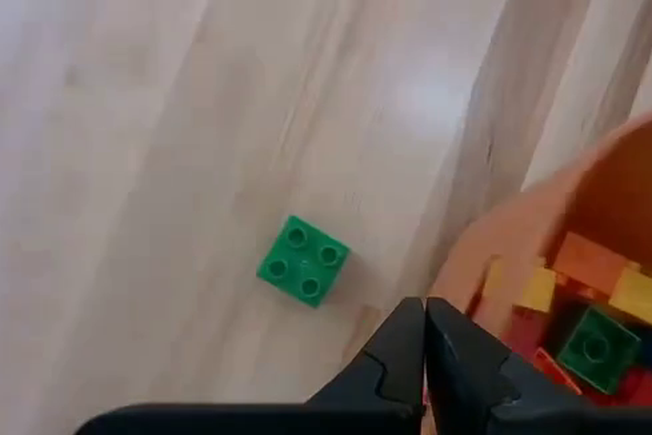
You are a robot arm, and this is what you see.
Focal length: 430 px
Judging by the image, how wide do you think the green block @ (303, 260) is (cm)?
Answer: The green block @ (303, 260) is approximately 3.2 centimeters in width.
